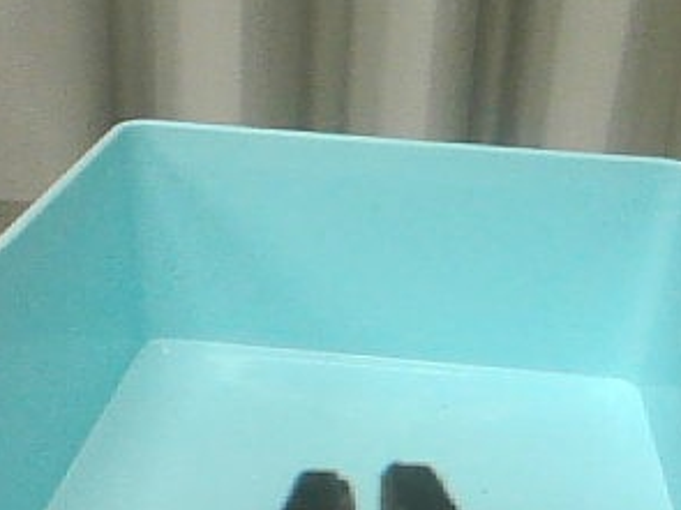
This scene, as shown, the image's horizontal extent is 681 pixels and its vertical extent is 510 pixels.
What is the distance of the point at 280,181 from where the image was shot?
0.465m

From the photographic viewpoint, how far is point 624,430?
44.7cm

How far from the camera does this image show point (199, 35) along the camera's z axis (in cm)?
62.3

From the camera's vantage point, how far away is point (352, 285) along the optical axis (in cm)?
47.8

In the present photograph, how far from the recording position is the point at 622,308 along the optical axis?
471mm

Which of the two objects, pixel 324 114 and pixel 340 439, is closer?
pixel 340 439

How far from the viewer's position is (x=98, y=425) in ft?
1.415

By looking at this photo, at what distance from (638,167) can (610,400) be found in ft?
0.317

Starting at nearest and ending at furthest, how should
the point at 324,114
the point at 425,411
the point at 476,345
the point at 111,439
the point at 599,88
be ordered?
the point at 111,439 → the point at 425,411 → the point at 476,345 → the point at 599,88 → the point at 324,114

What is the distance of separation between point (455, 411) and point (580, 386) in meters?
0.059

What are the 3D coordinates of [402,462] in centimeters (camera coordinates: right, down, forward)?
(2.3, 7.7, 41.8)

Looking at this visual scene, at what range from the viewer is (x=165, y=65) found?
644 mm

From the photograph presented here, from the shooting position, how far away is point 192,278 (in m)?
0.484

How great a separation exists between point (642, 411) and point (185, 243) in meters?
0.201

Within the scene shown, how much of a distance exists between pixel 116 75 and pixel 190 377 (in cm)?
24.4

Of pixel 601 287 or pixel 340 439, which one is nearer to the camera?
pixel 340 439

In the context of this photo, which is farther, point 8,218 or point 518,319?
point 8,218

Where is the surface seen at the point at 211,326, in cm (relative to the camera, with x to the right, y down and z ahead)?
(-5.6, 3.1, 49.2)

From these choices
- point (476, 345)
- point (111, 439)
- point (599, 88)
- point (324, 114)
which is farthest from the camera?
point (324, 114)

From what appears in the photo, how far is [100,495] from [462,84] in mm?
330

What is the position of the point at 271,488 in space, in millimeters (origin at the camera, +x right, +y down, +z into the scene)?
(-24, 82, 401)

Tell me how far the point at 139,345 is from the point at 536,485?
7.11 inches

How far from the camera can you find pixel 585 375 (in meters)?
0.482
